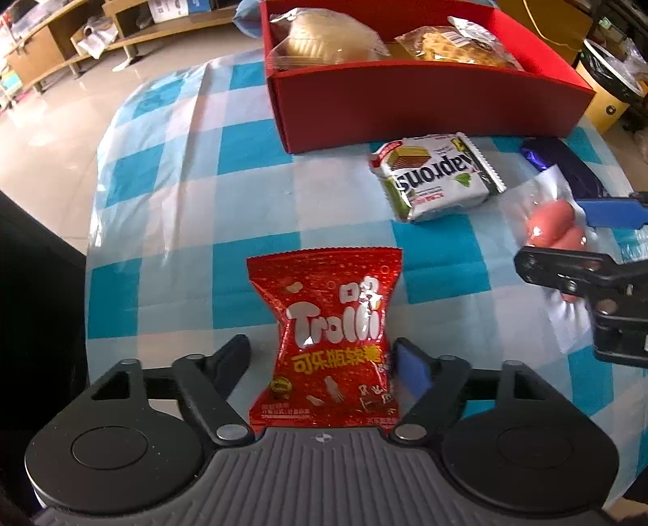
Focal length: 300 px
the spot at pixel x=106, y=154 depth from viewpoint ... 23 cm.
Euclidean the spot at pixel x=445, y=266–the spot at pixel x=362, y=378 ... 9 cm.
the spot at pixel x=474, y=181 camera depth ... 18 cm.
closer to camera (the spot at pixel x=362, y=378 vs the spot at pixel x=235, y=125) ... The spot at pixel x=362, y=378.
distance camera to the spot at pixel x=501, y=356 ... 15 cm.
depth reading for the spot at pixel x=445, y=266 ... 17 cm.
the spot at pixel x=120, y=230 z distance from camera ... 19 cm.
